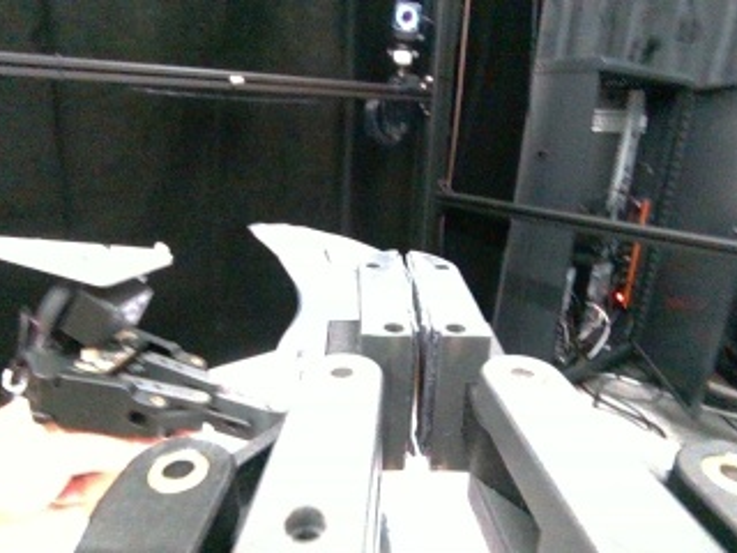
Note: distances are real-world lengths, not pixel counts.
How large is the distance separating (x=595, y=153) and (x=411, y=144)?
772mm

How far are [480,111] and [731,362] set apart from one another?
4.428 feet

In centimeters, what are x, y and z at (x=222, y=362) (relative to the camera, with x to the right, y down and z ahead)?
(-41.7, 24.6, 141.8)

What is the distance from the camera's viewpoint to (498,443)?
0.07m

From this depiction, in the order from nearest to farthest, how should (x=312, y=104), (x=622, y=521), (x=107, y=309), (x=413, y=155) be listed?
(x=622, y=521) → (x=107, y=309) → (x=312, y=104) → (x=413, y=155)

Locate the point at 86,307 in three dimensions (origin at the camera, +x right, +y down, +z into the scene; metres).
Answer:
(-0.142, 0.016, 0.248)

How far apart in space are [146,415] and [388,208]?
57.46 inches

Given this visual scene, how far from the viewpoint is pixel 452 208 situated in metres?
1.61

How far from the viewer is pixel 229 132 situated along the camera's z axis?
4.216 ft

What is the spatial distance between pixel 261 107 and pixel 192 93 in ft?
0.63

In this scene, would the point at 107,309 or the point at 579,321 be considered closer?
the point at 107,309

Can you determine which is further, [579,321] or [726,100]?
[579,321]

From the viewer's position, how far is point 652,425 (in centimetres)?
171.0

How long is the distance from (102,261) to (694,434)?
6.308ft

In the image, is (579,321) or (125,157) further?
(579,321)

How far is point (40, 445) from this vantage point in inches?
9.12

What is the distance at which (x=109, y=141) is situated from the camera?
1.12 meters

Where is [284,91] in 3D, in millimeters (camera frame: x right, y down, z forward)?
(-206, -454, 1218)

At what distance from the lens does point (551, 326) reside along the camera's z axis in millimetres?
1685

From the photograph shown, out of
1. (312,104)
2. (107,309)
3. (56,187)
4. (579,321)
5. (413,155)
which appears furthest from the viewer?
(579,321)

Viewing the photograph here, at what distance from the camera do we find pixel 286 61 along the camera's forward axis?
4.311 feet

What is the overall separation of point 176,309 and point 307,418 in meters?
1.34

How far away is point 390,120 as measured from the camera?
5.134ft
